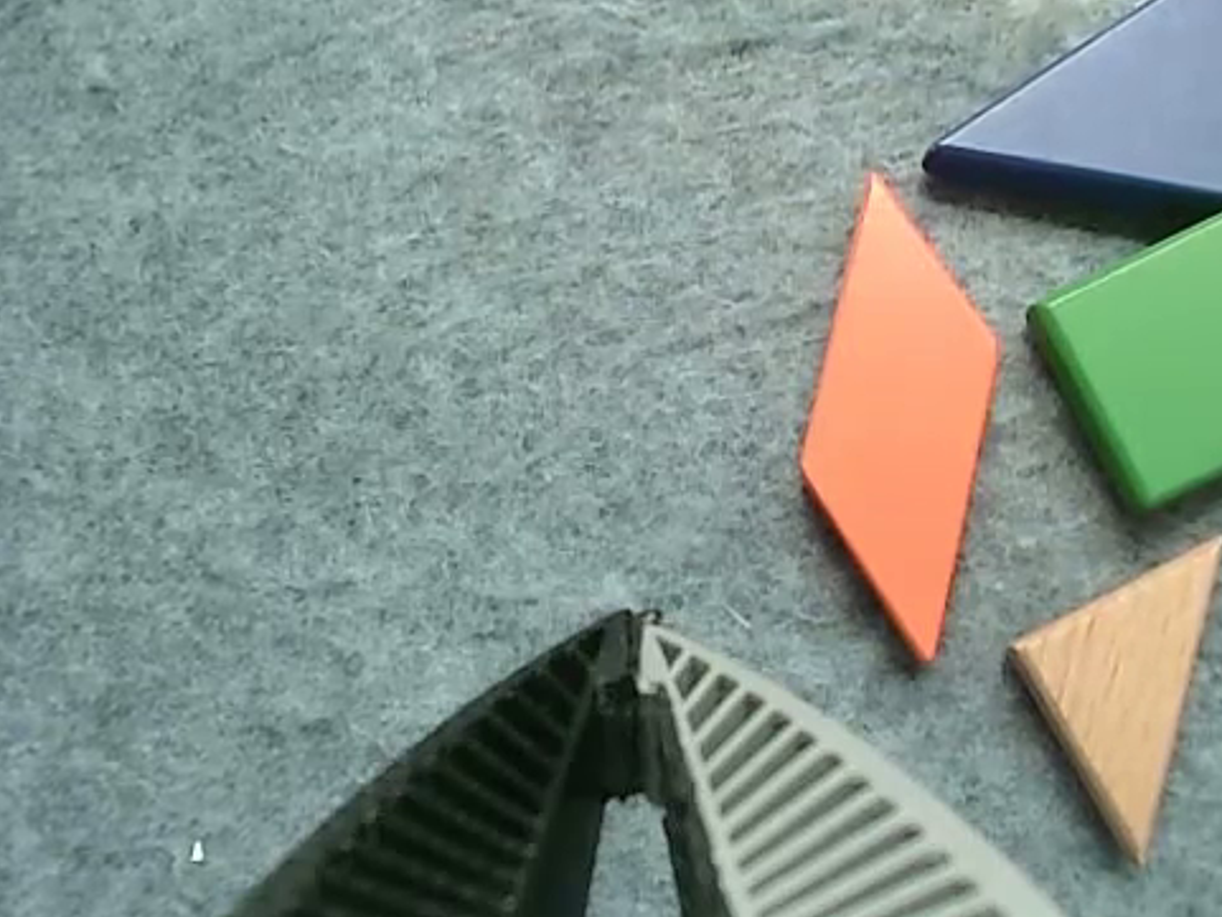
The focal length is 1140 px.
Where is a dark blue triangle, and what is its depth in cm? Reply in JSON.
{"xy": [1134, 123], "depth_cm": 17.6}
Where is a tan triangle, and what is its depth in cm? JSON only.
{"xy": [1103, 669], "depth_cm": 16.4}
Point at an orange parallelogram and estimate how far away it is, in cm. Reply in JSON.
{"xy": [908, 377], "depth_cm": 17.1}
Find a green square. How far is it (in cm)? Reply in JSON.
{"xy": [1190, 361], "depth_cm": 16.9}
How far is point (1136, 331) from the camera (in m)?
0.171
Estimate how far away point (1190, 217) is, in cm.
17.8
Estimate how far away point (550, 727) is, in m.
0.112
